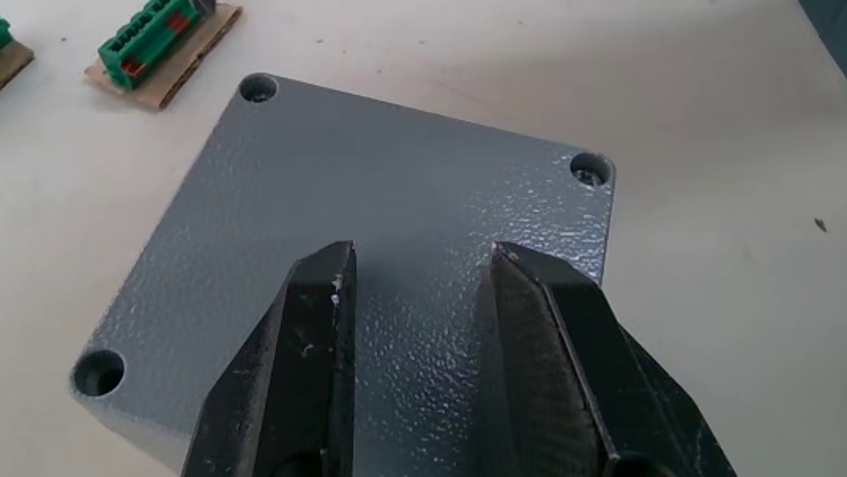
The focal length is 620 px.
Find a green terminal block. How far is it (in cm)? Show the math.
Pixel: (155, 26)
Edges: (133, 18), (168, 54)
Apparent size = √((168 - 133)² + (54 - 18)²) = 50 px
Actual size ≈ 1.5 cm
Depth = focal length · actual size / apparent size = 620 · 1.5 / 50 = 18.6 cm
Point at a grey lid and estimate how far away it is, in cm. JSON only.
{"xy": [380, 280], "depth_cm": 10.6}
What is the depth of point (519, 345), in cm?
8.4
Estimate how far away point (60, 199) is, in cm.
17.2
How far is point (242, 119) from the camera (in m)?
0.127
